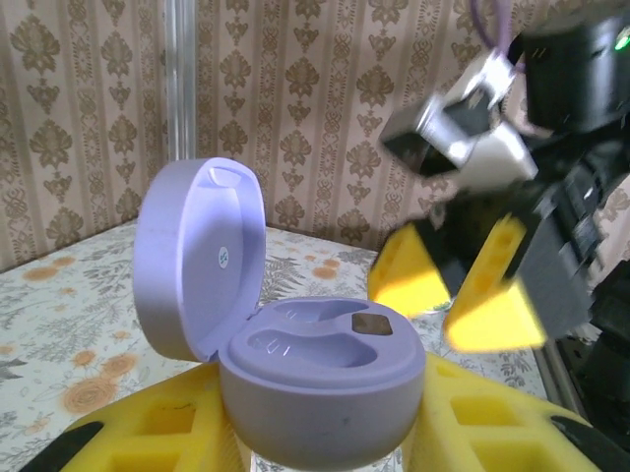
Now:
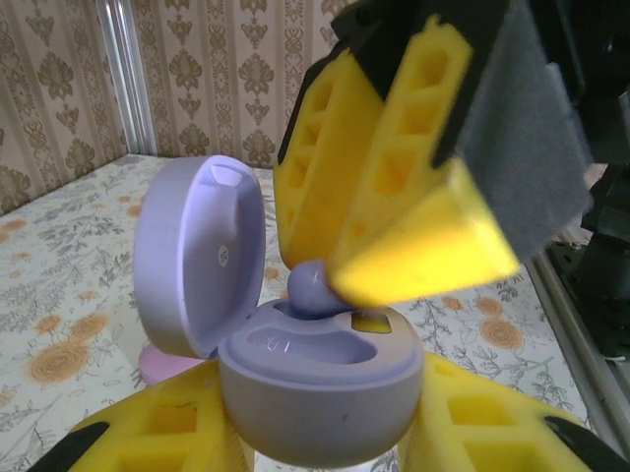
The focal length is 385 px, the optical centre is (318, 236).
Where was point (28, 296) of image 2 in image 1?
[69, 329]
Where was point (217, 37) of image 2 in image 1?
[265, 113]
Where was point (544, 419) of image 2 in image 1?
on the gripper
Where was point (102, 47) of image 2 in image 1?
[165, 112]
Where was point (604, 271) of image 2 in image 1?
[612, 371]
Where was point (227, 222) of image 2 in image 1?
moved
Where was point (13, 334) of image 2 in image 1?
[52, 364]
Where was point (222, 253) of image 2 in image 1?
moved
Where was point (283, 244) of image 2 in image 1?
moved
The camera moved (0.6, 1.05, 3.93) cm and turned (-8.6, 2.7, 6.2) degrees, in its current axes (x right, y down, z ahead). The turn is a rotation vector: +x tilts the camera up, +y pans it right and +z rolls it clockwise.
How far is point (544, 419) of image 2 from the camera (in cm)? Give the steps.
In image 1: it moves with the camera, so can't triangulate
Depth by eye ≈ 6.0 cm
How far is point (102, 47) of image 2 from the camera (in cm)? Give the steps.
In image 1: (165, 112)
Lens distortion: small
Without the rotation = (165, 112) rotated by (8.6, -2.7, -6.2) degrees = (117, 61)
Shift in x = 117 - 102 = 15 px
Pixels from centre = 117 - 318 = -201 px
Depth = (focal length · move right - pixels from centre · move ahead) / shift = (385 · 0.6 - (-201) · 3.93) / 15 = (231 - (-789.93)) / 15 = 1020.93 / 15 = 68.1 cm
